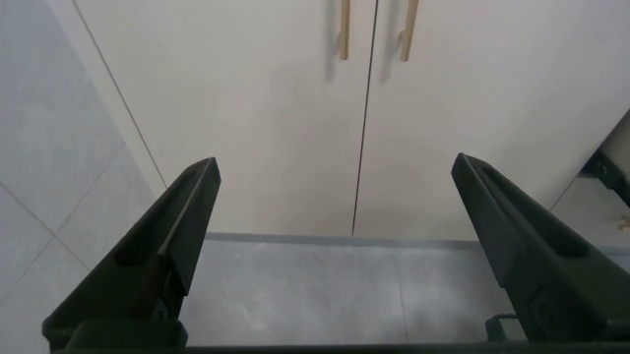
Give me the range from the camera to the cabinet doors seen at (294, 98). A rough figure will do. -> 48 cm.
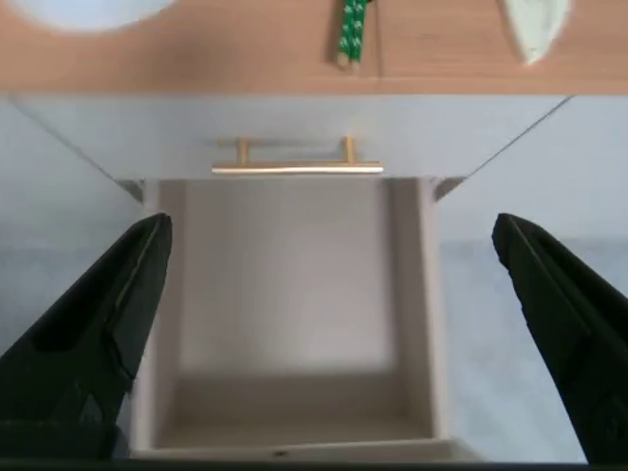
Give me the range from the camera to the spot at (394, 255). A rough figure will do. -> 63 cm.
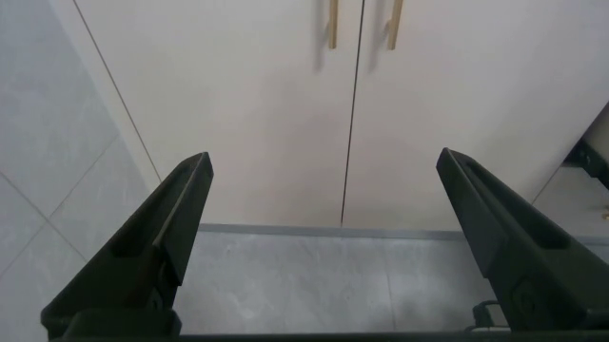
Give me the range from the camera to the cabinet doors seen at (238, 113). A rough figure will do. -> 51 cm.
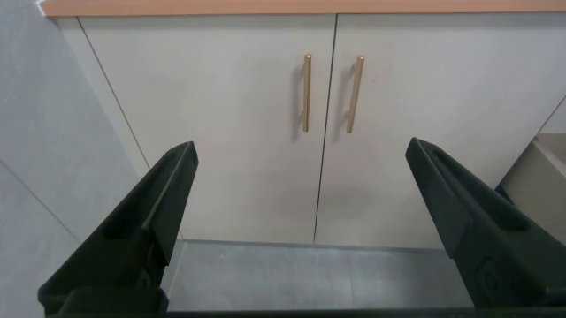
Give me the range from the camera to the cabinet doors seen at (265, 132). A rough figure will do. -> 54 cm.
